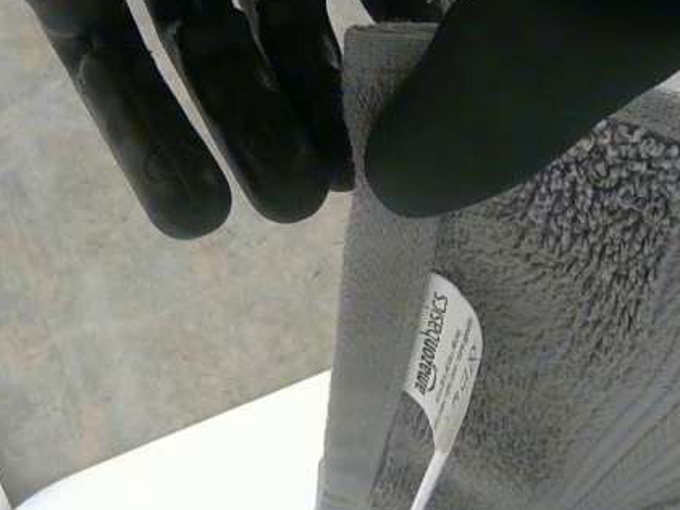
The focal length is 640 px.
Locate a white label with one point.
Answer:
(436, 370)

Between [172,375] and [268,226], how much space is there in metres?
0.178

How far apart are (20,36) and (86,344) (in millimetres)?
301

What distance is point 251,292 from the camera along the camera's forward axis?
0.652 meters

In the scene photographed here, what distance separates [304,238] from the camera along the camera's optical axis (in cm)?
65.5

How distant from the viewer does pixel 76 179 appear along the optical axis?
2.018ft

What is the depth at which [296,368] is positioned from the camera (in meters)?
0.666

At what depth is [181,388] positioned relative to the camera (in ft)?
2.136

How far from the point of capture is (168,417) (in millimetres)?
651

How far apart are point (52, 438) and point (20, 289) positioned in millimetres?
150

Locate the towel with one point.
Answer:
[648, 321]

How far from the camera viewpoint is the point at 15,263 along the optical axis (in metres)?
0.614

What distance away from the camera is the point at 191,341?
0.648 m

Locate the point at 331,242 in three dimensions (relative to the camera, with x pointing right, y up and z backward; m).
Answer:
(-0.008, 0.013, -0.661)

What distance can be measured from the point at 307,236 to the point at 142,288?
0.561ft

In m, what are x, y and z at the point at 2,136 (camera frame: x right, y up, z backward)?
(-0.319, 0.113, -0.600)
